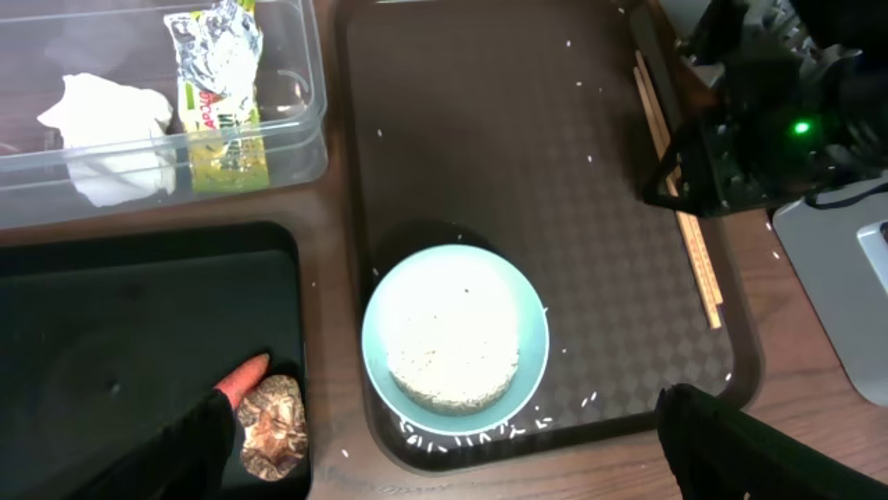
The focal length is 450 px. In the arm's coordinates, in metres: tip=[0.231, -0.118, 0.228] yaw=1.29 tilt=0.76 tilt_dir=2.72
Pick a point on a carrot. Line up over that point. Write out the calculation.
Carrot: at (244, 377)
Where the gripper would land: (404, 395)
Error right in the image ≈ -0.103 m
Error up in the image ≈ 0.011 m
Image right, in the arm's axes = (cos(yaw), sin(yaw)) = (cos(1.29), sin(1.29)) = (0.277, 0.961)
Image up, in the arm's axes = (-sin(yaw), cos(yaw)) = (-0.961, 0.277)
Move = error right * image right + error up * image up = -0.103 * (0.277, 0.961) + 0.011 * (-0.961, 0.277) = (-0.039, -0.096) m
Target = tip + move = (0.231, -0.118) + (-0.039, -0.096) = (0.192, -0.214) m
Distance to move = sqrt((-0.039)^2 + (-0.096)^2) = 0.104 m
Already lined up (within 0.02 m)? 0.104 >= 0.02, so no
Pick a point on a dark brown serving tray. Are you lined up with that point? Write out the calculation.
Dark brown serving tray: at (501, 147)
Where the gripper would land: (404, 395)
Error right in the image ≈ 0.076 m
Error up in the image ≈ 0.198 m
Image right, in the arm's axes = (cos(yaw), sin(yaw)) = (cos(1.29), sin(1.29)) = (0.277, 0.961)
Image up, in the arm's axes = (-sin(yaw), cos(yaw)) = (-0.961, 0.277)
Move = error right * image right + error up * image up = 0.076 * (0.277, 0.961) + 0.198 * (-0.961, 0.277) = (-0.169, 0.128) m
Target = tip + move = (0.231, -0.118) + (-0.169, 0.128) = (0.062, 0.010) m
Distance to move = sqrt((-0.169)^2 + 0.128^2) = 0.212 m
Lined up (within 0.02 m)? 0.212 >= 0.02, so no
